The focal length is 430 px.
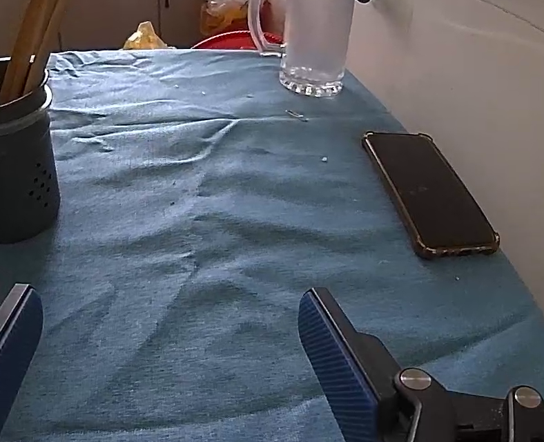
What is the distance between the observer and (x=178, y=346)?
0.21 metres

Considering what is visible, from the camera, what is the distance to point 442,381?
21.7cm

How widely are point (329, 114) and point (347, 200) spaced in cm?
14.7

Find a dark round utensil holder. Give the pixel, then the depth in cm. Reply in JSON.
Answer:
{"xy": [1, 161], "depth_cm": 20.1}

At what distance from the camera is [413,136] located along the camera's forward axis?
0.41m

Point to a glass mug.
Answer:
(315,26)

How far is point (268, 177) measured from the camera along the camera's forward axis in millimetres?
338

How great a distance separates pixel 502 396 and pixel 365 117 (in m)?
0.32

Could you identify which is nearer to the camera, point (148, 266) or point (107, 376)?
point (107, 376)

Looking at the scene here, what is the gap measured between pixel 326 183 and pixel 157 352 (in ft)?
0.65

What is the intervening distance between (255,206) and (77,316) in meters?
0.15

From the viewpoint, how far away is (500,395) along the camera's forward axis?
0.21 meters

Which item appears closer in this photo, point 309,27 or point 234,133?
point 234,133

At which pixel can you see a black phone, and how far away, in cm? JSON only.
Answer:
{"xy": [429, 192], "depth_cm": 34.2}

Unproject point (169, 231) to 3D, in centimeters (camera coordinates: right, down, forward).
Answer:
(-6.8, 0.7, 27.6)

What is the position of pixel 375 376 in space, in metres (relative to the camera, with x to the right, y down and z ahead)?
(0.023, 0.033, 0.085)

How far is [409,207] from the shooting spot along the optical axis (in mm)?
324

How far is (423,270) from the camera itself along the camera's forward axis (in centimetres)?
28.5

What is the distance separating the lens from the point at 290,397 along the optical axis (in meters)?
0.20

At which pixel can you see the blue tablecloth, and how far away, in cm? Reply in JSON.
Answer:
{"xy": [212, 254], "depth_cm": 26.7}
